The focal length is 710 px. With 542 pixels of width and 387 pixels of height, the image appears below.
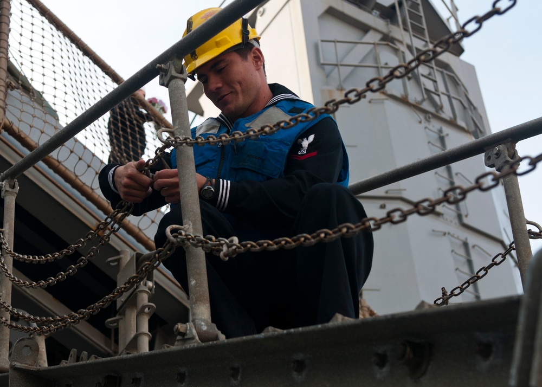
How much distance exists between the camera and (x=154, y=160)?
215 centimetres

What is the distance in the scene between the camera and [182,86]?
7.03 ft

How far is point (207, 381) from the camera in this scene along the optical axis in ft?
5.31

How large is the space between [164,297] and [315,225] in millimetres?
3586

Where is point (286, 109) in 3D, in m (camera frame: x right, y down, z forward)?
(0.06, -0.29, 2.45)

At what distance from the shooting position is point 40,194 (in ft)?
14.7

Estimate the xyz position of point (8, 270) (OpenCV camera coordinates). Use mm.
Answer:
(-1015, 296, 2746)

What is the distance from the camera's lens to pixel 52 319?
7.93ft

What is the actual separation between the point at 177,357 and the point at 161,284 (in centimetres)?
366

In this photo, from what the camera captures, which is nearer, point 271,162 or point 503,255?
point 271,162

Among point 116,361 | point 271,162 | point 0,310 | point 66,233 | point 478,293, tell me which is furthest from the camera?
point 478,293

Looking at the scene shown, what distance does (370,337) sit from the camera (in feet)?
4.40

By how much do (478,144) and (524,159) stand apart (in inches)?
44.9

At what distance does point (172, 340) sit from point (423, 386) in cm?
460

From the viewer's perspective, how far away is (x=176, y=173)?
210 centimetres

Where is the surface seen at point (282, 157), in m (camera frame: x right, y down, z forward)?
(0.04, -0.11, 2.24)

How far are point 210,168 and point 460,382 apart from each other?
1.29 m

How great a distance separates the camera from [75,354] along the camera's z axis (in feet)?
6.81

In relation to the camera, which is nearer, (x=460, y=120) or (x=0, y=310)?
(x=0, y=310)

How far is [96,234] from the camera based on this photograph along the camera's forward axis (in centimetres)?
252

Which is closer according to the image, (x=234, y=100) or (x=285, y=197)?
(x=285, y=197)

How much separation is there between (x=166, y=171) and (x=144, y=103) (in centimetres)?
367

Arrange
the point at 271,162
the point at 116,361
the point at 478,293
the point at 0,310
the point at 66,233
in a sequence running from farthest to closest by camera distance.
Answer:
1. the point at 478,293
2. the point at 66,233
3. the point at 0,310
4. the point at 271,162
5. the point at 116,361
